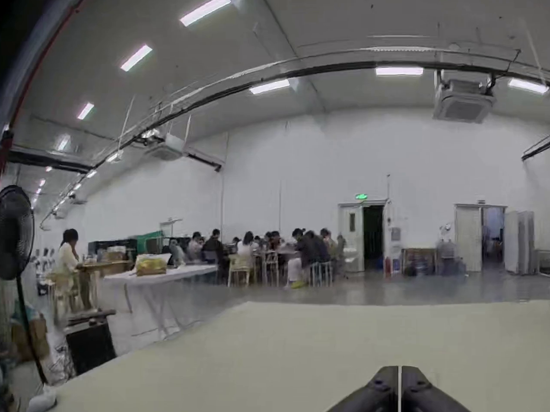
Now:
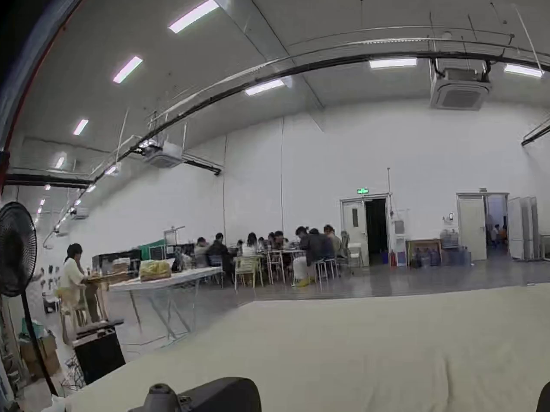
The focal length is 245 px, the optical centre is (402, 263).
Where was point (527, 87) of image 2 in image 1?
[530, 102]
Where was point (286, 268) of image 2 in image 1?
[281, 269]
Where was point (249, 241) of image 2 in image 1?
[246, 239]
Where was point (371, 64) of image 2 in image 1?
[377, 71]
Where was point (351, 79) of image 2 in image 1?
[356, 85]
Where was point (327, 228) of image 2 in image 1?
[324, 231]
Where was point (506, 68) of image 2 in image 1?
[511, 83]
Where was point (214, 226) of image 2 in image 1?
[211, 221]
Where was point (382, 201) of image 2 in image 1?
[380, 207]
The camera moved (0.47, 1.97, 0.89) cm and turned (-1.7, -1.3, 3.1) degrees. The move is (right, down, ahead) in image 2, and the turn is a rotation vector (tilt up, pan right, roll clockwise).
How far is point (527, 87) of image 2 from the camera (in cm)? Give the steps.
Same point in image 1: (530, 102)
Lens distortion: too large to triangulate
Depth by eye ≈ 577.3 cm
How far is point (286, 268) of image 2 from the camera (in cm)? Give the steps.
Same point in image 1: (281, 269)
Lens distortion: too large to triangulate
Depth by eye ≈ 519.9 cm
